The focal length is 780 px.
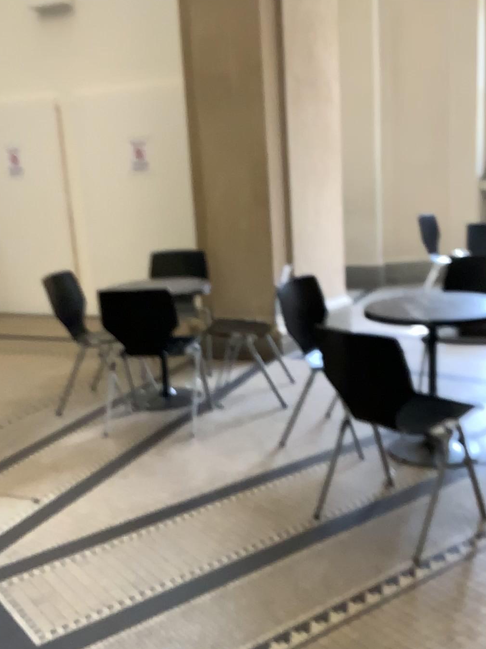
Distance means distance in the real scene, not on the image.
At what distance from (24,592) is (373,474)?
62.7 inches

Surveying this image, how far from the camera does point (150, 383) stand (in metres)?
4.89

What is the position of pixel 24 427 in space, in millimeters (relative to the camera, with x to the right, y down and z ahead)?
(-1264, 595, 4524)

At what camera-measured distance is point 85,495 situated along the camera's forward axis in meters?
3.51

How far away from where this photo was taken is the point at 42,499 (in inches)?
137

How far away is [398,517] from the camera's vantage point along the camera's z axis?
3100 millimetres

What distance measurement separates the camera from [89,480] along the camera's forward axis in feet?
12.0

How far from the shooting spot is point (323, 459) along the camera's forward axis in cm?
373

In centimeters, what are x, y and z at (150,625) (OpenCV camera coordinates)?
(-30, 96, 247)

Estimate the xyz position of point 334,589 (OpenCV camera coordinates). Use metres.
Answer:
(0.31, 0.89, 2.59)

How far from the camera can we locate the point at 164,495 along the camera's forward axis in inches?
136

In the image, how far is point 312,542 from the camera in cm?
293

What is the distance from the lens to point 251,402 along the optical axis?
4.64 meters
